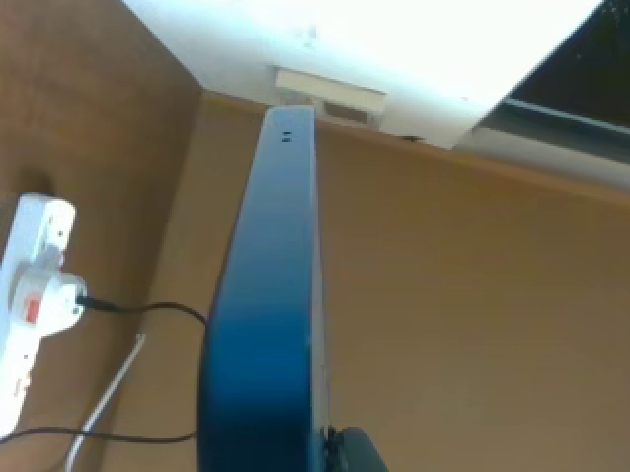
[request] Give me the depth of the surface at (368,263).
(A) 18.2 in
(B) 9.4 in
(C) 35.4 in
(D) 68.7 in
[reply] C
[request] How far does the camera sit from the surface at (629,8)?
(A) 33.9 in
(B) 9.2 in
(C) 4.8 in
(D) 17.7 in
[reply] D
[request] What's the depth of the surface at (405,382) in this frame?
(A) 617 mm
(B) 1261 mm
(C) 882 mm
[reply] C
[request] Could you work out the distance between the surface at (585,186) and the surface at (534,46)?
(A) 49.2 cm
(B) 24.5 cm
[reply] A
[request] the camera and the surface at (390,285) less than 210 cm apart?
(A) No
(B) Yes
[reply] B
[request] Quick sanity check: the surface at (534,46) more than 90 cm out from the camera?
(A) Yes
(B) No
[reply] B
